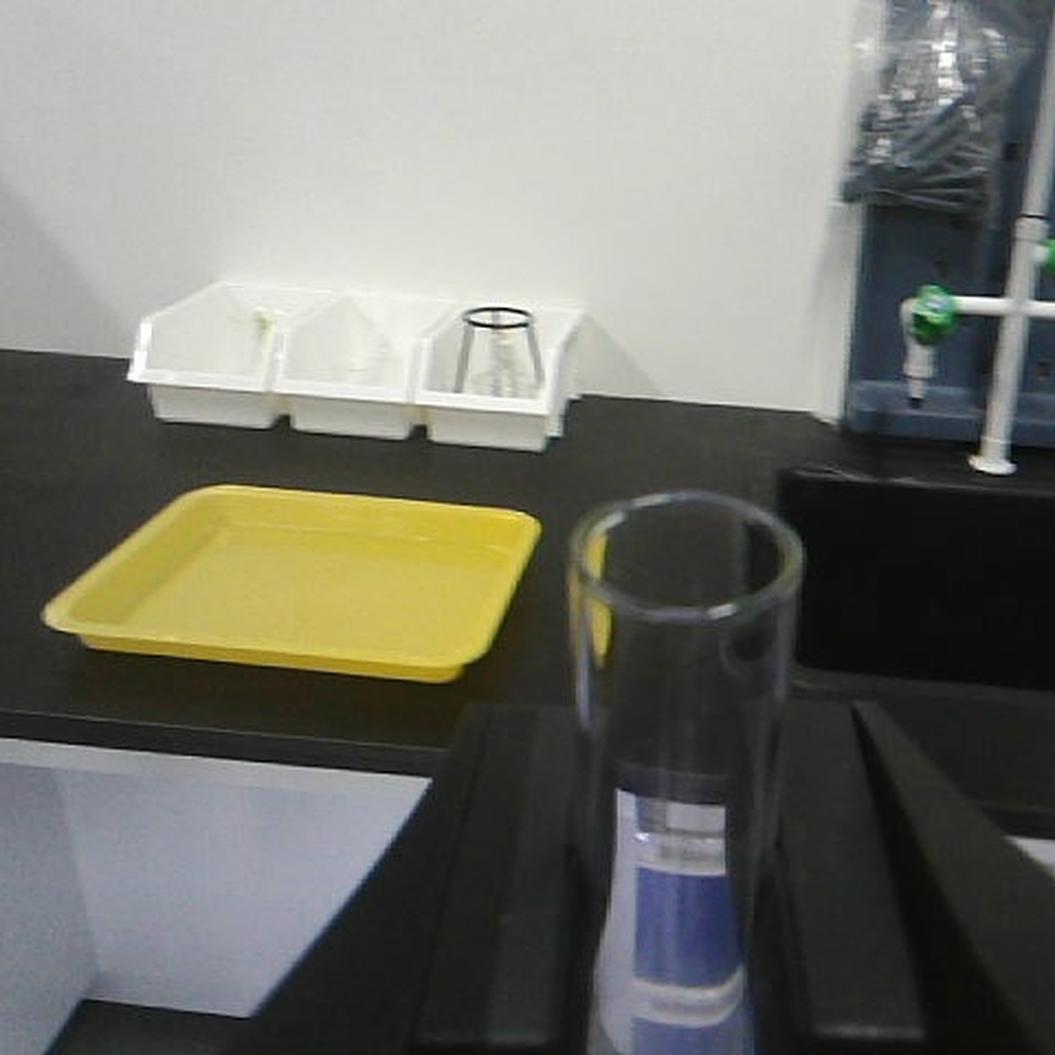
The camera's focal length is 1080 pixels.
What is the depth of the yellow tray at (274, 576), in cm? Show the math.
Physical size: about 34.1 cm
Endpoints: (102, 560), (509, 599)
Size in the image = sqrt((509 - 102)^2 + (599 - 560)^2) = 409 px
Distance = focal length * physical size / size in the image = 1080 * 34.1 / 409 = 90.0 cm
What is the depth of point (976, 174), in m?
1.221
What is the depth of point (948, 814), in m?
0.097
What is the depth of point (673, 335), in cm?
142.3
